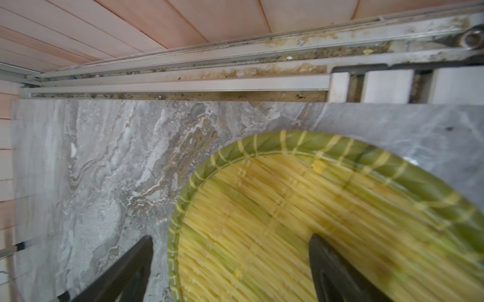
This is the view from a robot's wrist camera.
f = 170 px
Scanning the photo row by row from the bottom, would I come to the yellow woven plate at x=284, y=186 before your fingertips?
No.
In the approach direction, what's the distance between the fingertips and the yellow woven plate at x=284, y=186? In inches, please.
Still 0.8in.
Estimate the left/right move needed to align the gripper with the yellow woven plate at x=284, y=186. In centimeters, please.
3.1cm to the right, approximately.
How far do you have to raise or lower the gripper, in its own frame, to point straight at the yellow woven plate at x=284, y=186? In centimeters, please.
It's 2.3cm up in the gripper's frame.
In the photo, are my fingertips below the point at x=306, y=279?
No.
